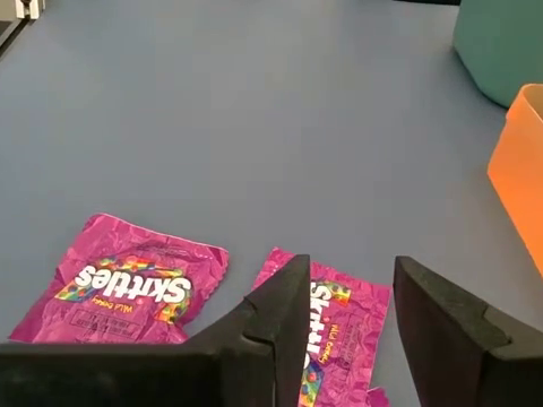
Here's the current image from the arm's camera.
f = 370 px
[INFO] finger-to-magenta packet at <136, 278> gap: 5.2 inches
